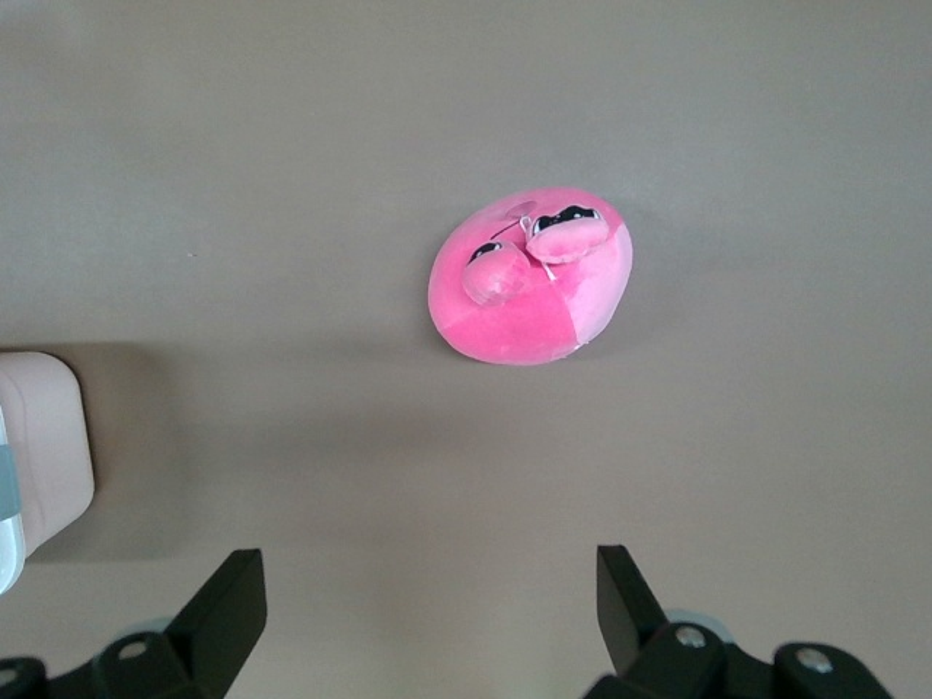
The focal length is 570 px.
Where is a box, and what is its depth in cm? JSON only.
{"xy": [35, 446], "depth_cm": 53.3}
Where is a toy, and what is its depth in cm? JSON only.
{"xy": [532, 281], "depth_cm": 42.3}
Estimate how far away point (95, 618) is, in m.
0.670
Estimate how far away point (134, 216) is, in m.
0.590
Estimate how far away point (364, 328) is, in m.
0.595
